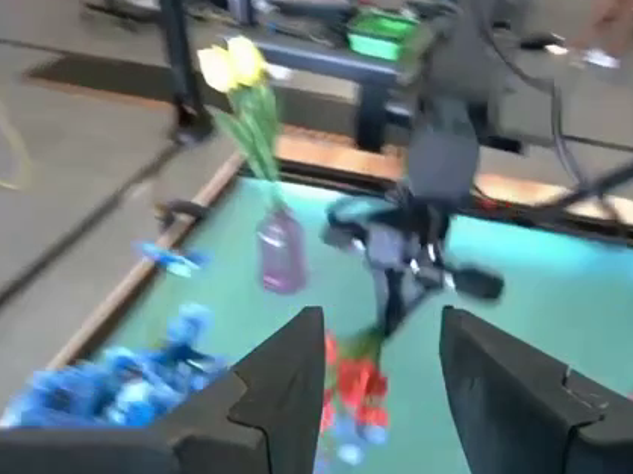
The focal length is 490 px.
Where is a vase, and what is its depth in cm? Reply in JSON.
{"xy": [280, 230], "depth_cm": 65.6}
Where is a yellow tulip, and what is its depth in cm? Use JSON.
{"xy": [212, 56], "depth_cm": 54.7}
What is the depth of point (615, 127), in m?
3.113
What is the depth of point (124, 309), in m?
0.664
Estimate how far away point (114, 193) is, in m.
2.364
